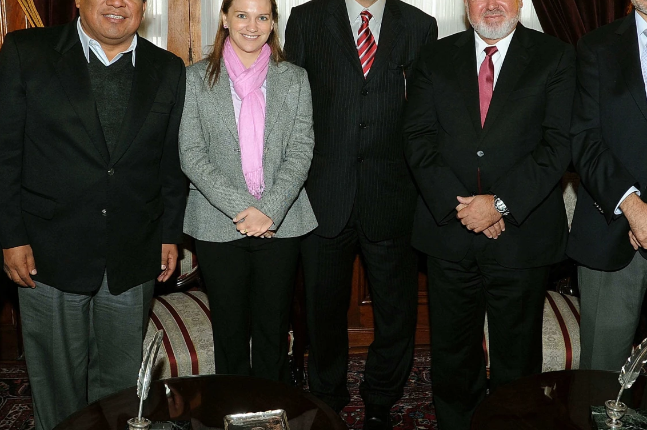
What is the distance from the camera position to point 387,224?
298 centimetres

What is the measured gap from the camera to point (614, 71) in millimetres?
2498

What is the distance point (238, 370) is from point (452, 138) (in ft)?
4.05

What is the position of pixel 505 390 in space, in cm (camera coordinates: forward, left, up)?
(223, -56, -53)

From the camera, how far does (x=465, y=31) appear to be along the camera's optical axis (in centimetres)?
286

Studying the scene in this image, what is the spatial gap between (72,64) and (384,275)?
1.45 metres

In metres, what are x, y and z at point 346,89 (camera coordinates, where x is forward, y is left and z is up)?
(2.91, -0.09, 0.50)

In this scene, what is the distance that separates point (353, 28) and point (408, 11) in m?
0.26

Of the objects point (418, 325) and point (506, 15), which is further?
point (418, 325)

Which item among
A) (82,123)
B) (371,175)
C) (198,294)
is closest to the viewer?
(82,123)

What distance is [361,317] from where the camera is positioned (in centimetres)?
408

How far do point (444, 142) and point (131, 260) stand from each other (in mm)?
1213

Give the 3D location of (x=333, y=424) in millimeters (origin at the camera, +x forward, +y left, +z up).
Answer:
(2046, -32, -573)

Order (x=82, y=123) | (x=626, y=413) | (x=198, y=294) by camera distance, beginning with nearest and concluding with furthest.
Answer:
1. (x=626, y=413)
2. (x=82, y=123)
3. (x=198, y=294)

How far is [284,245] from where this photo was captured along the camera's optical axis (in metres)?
2.83

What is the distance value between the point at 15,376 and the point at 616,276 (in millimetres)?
2940

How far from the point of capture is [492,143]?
268 cm

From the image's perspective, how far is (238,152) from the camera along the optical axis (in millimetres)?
2730

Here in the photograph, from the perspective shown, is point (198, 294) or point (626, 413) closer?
point (626, 413)

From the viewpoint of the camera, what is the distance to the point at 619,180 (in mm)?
2453

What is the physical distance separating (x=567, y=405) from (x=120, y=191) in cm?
158

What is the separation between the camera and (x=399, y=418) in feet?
10.9
